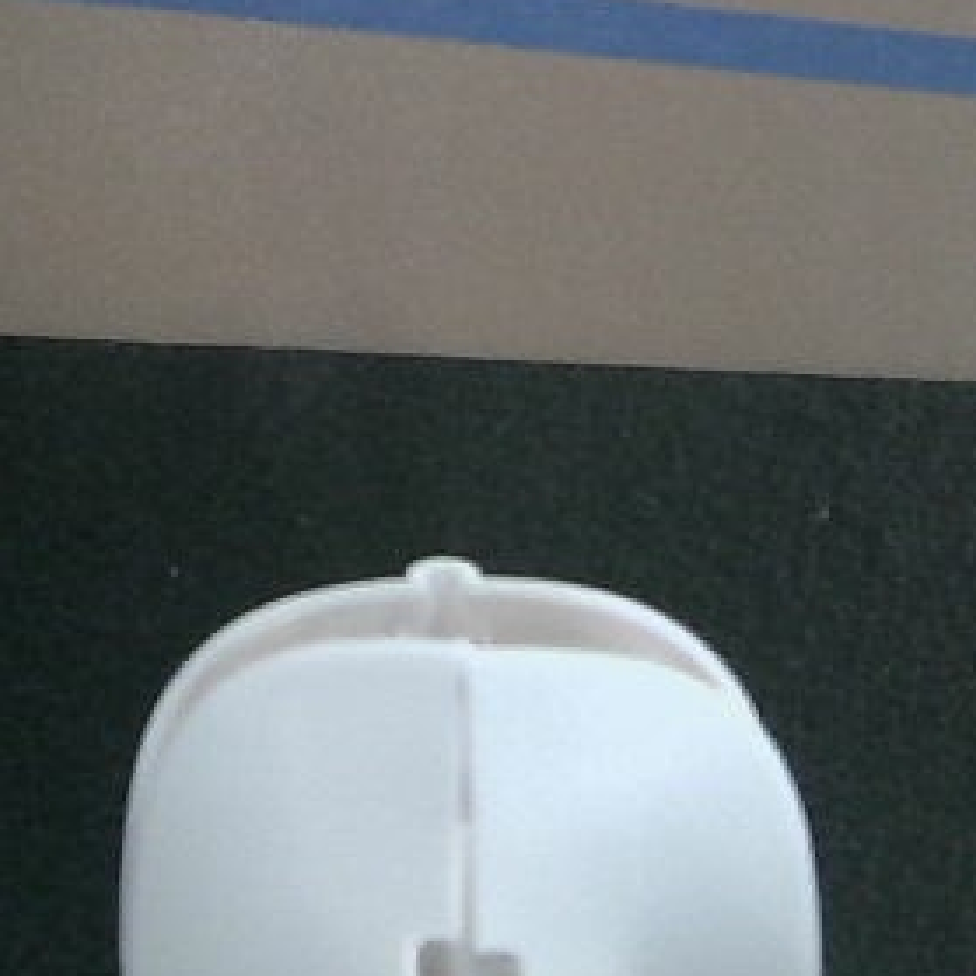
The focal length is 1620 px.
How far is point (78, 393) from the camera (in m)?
0.209
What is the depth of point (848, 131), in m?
0.250
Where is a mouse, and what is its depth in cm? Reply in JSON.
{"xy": [474, 830], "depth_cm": 12.2}
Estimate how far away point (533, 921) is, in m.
0.120
